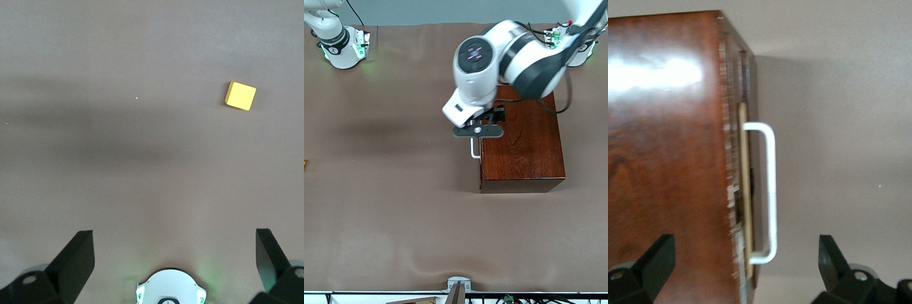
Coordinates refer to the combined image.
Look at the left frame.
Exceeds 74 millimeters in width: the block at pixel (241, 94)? No.
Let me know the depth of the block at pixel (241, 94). Around 0.576 meters.
